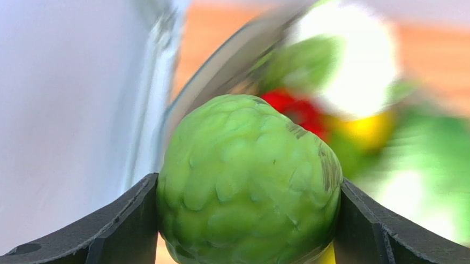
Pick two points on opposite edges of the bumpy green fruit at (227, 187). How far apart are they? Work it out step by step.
Real span ≈ 6.5 cm
Edges: (159, 177), (338, 204)
Span in the image = √((338 - 159)² + (204 - 177)²) = 181 px
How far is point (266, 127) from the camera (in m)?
0.119
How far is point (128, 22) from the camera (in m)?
0.431
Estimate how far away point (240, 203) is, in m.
0.108
